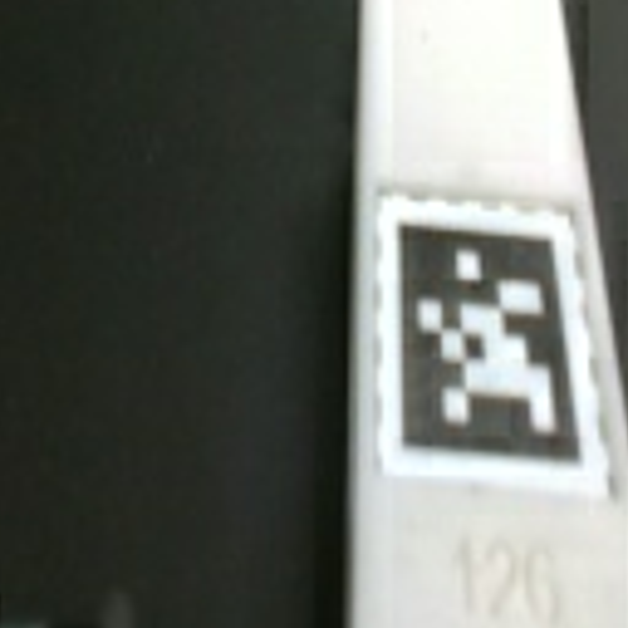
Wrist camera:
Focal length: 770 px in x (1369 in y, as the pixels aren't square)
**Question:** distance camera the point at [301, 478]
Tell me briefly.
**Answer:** The point at [301, 478] is at a depth of 11.8 cm.

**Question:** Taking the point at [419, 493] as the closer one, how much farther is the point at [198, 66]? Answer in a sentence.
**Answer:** Relative to the point at [419, 493], the point at [198, 66] is further back by 8.1 cm.

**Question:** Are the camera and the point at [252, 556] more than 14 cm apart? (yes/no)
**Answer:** No.

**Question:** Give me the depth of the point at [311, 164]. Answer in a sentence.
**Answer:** Along the camera's viewing axis, the point at [311, 164] is 14.5 cm out.

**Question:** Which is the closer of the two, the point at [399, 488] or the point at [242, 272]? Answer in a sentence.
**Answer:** Between the point at [399, 488] and the point at [242, 272], the one more in the foreground is the point at [399, 488].

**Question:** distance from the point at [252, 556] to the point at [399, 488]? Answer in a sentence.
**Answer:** distance from the point at [252, 556] to the point at [399, 488] is roughly 4.2 cm

